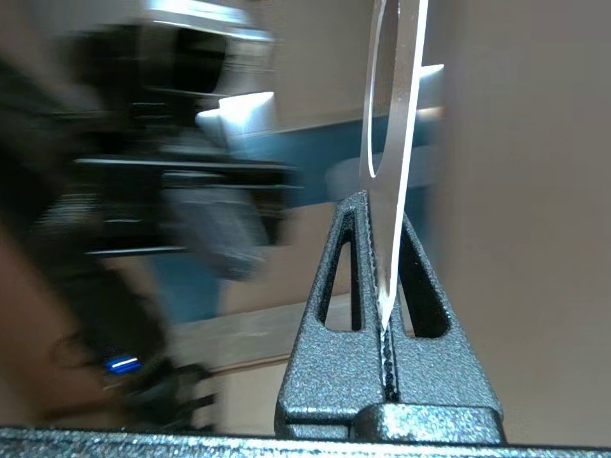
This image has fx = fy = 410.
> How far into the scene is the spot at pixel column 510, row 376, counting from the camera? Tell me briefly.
The camera is 75.1 cm from the spot at pixel column 510, row 376.
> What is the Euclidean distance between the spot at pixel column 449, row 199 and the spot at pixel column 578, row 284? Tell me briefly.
approx 58.2 cm
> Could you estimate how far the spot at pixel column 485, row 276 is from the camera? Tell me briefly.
82.5 cm.
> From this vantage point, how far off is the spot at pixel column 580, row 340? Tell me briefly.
Looks like 49.5 cm.
